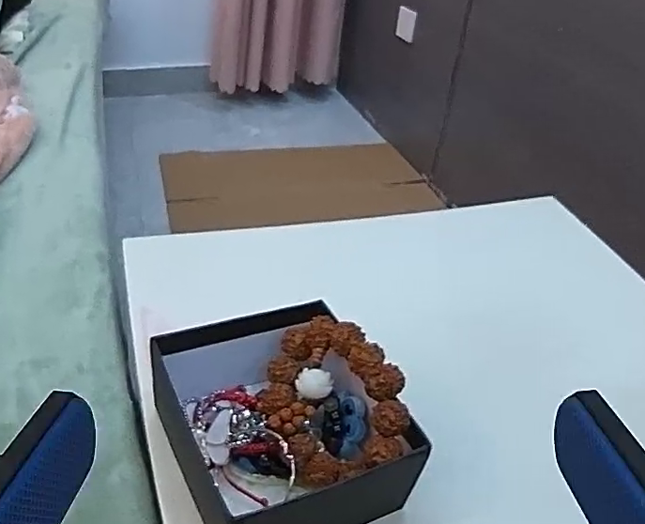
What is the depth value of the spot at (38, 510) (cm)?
Around 8.2cm.
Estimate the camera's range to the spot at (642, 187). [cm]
About 84.7cm.
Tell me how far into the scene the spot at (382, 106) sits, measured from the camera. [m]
It's 1.685m away.
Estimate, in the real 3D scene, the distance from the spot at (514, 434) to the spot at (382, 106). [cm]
I'd say 146.3cm.
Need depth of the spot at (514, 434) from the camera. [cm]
Maybe 34.0cm.
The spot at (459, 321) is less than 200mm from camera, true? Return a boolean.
False
